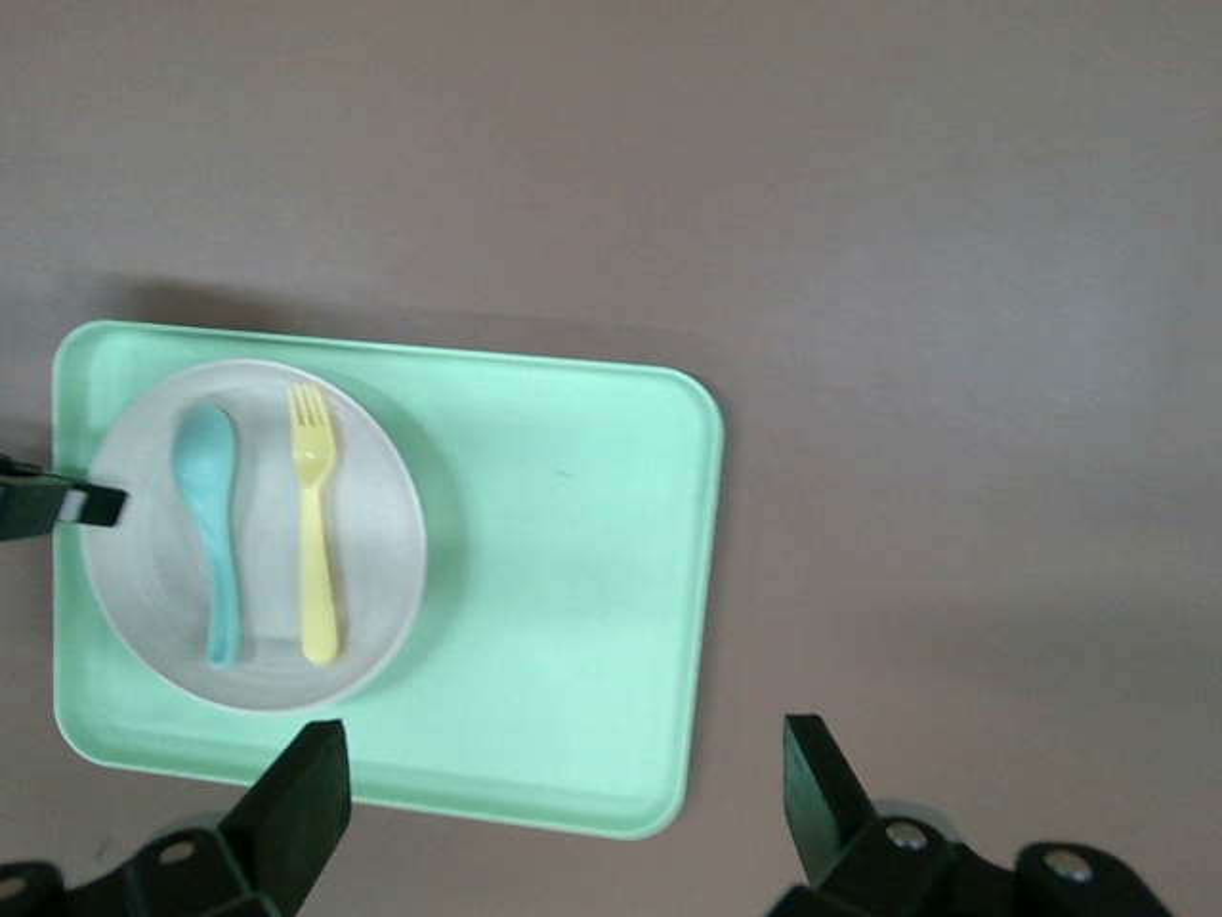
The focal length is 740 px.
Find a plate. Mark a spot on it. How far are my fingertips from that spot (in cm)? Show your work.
Where the fingertips would meet: pixel (567, 730), depth ≈ 16.4 cm
Plate: pixel (146, 564), depth ≈ 41.9 cm
Ahead = object depth - fingertip depth = 41.9 - 16.4 = 25.5 cm
Right of the fingertips ≈ -25.8 cm
Down from the fingertips ≈ -0.1 cm
Total distance = sqrt(ahead^2 + right^2 + down^2) = sqrt(25.5^2 + (-25.8)^2 + (-0.1)^2) = 36.3 cm
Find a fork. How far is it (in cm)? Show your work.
Pixel: (316, 449)
Edges: (311, 384), (324, 664)
Size in the image = sqrt((324 - 311)^2 + (664 - 384)^2) = 280 px
Physical size ≈ 15.8 cm
Distance = focal length * physical size / size in the image = 740 * 15.8 / 280 = 41.8 cm
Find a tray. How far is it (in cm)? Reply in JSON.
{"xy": [537, 696], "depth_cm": 41.7}
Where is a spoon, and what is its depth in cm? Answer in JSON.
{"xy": [205, 444], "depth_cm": 40.0}
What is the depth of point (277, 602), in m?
0.42
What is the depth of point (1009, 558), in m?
0.39
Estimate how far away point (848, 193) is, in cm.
37.4
